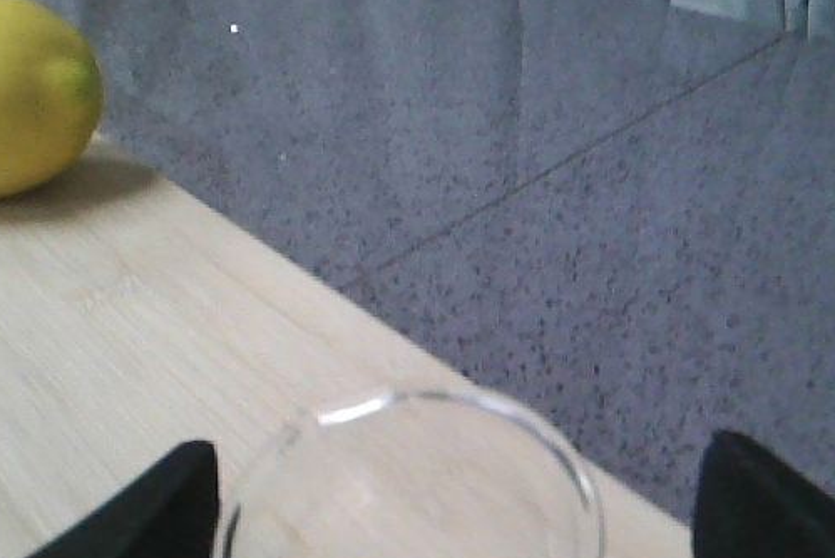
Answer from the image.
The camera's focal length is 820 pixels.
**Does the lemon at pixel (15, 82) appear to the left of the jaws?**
Yes

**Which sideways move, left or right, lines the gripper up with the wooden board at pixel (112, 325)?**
left

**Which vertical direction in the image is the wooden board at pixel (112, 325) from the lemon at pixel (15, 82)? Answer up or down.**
down

